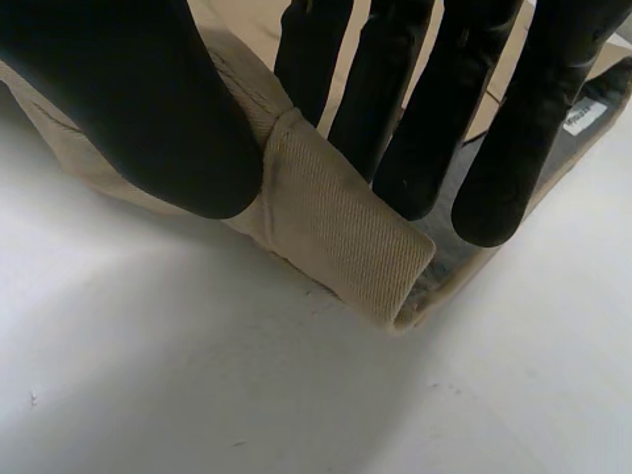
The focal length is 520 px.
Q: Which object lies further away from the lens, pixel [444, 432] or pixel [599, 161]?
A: pixel [599, 161]
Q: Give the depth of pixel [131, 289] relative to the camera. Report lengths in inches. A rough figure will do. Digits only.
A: 6
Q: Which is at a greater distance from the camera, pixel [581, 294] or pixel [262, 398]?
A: pixel [581, 294]
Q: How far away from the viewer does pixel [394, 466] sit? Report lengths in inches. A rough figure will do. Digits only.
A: 5
